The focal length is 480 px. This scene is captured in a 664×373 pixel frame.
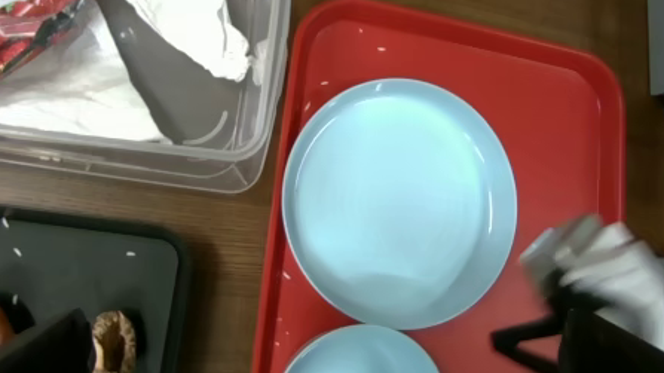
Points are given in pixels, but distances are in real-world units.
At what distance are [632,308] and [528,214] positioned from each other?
8.34 inches

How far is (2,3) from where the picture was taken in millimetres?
298

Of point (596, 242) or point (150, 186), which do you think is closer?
point (596, 242)

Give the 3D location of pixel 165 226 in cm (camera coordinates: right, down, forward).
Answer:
(-11.5, 2.8, 33.6)

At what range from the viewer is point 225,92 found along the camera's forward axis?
34.6 cm

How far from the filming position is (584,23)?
0.44 metres

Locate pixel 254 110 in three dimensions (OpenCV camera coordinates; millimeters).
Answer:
(-56, -55, 347)

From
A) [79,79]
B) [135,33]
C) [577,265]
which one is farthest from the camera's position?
[135,33]

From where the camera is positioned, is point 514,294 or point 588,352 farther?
point 514,294

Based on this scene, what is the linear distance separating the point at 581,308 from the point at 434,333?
0.19 m

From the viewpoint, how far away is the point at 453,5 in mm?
408

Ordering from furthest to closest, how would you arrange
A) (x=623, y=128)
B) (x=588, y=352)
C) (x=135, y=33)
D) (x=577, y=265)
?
(x=623, y=128) > (x=135, y=33) > (x=577, y=265) > (x=588, y=352)

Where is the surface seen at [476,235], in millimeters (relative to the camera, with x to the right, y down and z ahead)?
(114, 39, 385)

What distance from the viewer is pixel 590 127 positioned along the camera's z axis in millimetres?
428

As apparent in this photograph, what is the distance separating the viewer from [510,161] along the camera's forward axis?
15.92 inches

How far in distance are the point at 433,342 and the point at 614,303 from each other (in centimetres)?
19.4

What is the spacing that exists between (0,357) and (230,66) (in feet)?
0.92

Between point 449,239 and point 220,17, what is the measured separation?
9.35 inches

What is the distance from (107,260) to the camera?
32.2 centimetres

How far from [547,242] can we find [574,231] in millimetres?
12

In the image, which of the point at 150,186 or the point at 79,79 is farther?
the point at 150,186

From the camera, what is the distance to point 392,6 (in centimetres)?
37.4

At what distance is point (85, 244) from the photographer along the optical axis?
1.049ft
